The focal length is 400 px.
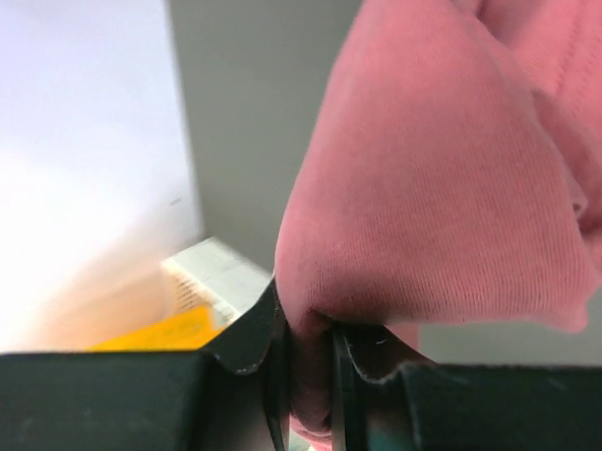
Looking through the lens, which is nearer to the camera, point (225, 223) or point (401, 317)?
point (401, 317)

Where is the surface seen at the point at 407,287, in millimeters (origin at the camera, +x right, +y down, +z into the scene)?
(26, 15, 97)

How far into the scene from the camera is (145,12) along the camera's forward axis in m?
0.509

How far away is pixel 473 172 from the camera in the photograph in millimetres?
102

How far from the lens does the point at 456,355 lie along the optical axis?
416 mm

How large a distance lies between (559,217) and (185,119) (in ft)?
1.876

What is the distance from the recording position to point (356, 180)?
0.105 meters

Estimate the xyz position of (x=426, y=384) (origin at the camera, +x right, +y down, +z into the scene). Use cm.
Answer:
(1.1, 1.3, 3.3)

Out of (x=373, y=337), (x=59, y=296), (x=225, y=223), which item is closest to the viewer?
(x=373, y=337)

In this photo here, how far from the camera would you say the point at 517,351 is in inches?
14.45

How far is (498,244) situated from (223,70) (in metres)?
0.469

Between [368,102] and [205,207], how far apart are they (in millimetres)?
566

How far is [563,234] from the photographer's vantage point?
0.097 meters

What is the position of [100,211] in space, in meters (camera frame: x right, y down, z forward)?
(-0.273, -0.019, 0.543)

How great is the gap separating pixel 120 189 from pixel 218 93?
0.190m

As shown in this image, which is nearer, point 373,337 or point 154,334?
point 373,337

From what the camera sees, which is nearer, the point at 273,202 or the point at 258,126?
the point at 258,126

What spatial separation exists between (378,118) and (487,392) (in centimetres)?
9.0

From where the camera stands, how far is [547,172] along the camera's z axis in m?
0.098

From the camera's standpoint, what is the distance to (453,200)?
0.102 metres

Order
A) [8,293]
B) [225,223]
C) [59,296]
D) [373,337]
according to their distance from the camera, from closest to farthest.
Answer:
1. [373,337]
2. [8,293]
3. [59,296]
4. [225,223]

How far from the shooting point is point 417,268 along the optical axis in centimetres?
9.8

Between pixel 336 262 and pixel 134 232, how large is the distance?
1.826 feet
